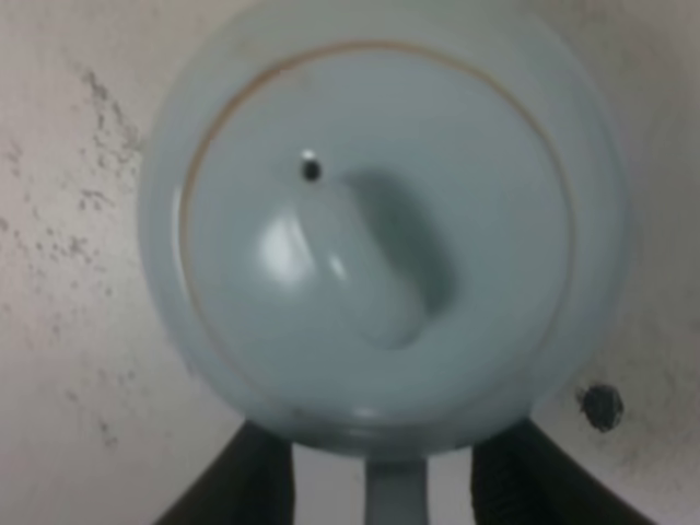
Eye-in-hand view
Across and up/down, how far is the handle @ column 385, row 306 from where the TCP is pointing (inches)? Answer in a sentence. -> The in-plane displacement between the gripper axis and the handle @ column 385, row 306 amounts to 0.0in right and 1.6in up.
